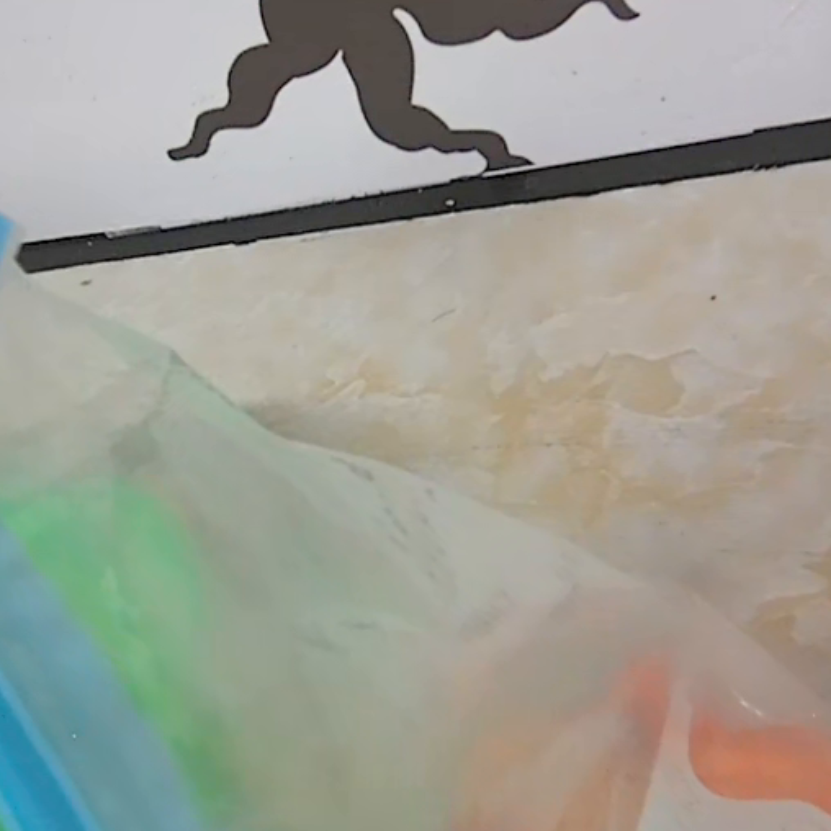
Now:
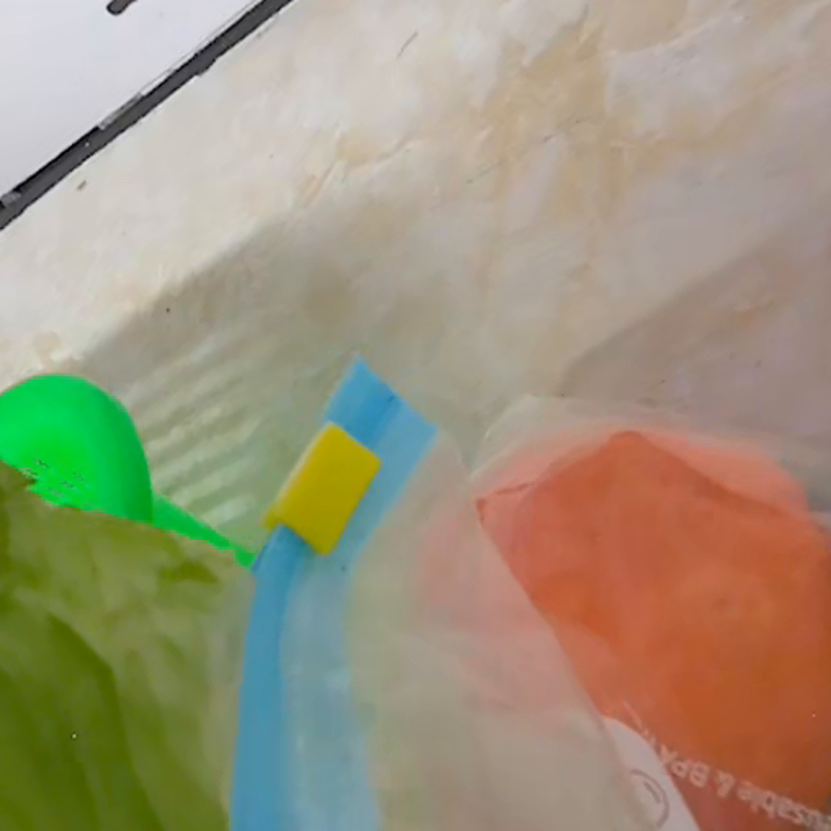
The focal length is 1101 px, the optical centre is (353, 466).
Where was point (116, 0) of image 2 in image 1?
[180, 150]
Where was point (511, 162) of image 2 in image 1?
[514, 449]
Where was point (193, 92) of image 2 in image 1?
[227, 257]
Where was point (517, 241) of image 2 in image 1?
[507, 513]
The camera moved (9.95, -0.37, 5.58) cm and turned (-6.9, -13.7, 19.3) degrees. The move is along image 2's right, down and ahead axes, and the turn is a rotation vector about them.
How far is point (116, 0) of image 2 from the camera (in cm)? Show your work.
In image 1: (180, 150)
Lens distortion: small, but non-square pixels can throw off triangulation
Depth ≈ 53.0 cm
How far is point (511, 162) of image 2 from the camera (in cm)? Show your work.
In image 1: (514, 449)
Lens distortion: small, but non-square pixels can throw off triangulation
Depth ≈ 35.1 cm
